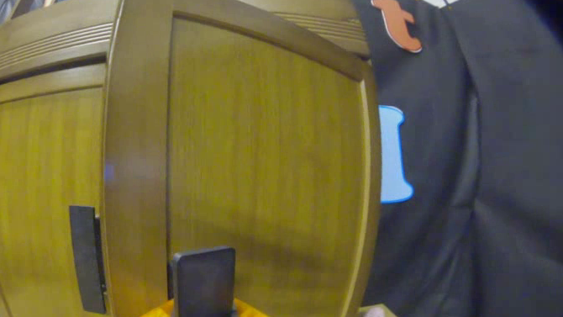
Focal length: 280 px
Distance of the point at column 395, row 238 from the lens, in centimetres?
Its depth is about 74.8 cm.
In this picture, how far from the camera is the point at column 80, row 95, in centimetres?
It's 23.6 cm away.
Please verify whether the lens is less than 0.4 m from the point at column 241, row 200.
yes
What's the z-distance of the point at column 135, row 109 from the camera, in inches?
That's 5.0 in.
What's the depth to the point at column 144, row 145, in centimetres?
12.8 cm or so.
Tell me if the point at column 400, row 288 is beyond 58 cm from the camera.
yes
